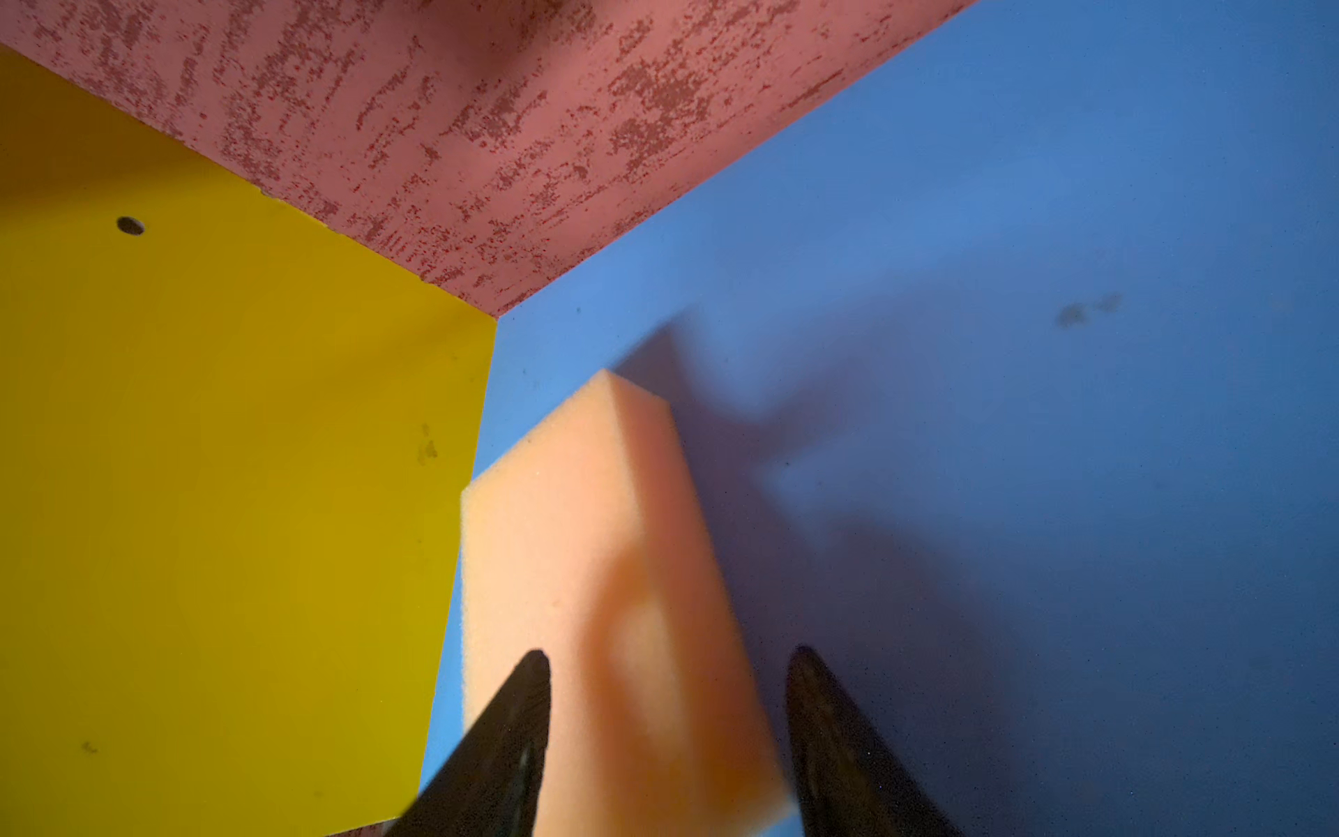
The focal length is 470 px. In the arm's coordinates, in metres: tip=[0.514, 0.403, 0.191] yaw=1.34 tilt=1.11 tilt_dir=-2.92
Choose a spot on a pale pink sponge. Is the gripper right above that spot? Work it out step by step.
Pale pink sponge: at (593, 577)
Spot straight below the gripper: (654, 675)
Offset right in the picture ≈ -0.017 m
Offset up in the picture ≈ 0.019 m
Picture right, in the arm's axes = (cos(yaw), sin(yaw)) = (cos(1.34), sin(1.34)) = (0.229, 0.973)
Picture up, in the arm's axes = (-sin(yaw), cos(yaw)) = (-0.973, 0.229)
Move = offset right × picture right + offset up × picture up = -0.017 × (0.229, 0.973) + 0.019 × (-0.973, 0.229) = (-0.022, -0.012) m
Target = tip + move = (0.514, 0.403) + (-0.022, -0.012) = (0.492, 0.391) m
Distance to move = √((-0.022)² + (-0.012)²) = 0.025 m
Lined up (within 0.02 m)? 0.025 ≥ 0.02, so no
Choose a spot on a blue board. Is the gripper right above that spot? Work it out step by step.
Blue board: at (978, 323)
Spot straight below the gripper: (654, 675)
Offset right in the picture ≈ 0.069 m
Offset up in the picture ≈ 0.062 m
Picture right, in the arm's axes = (cos(yaw), sin(yaw)) = (cos(1.34), sin(1.34)) = (0.229, 0.973)
Picture up, in the arm's axes = (-sin(yaw), cos(yaw)) = (-0.973, 0.229)
Move = offset right × picture right + offset up × picture up = 0.069 × (0.229, 0.973) + 0.062 × (-0.973, 0.229) = (-0.045, 0.081) m
Target = tip + move = (0.514, 0.403) + (-0.045, 0.081) = (0.469, 0.484) m
Distance to move = √((-0.045)² + 0.081²) = 0.093 m
Lined up (within 0.02 m)? 0.093 ≥ 0.02, so no
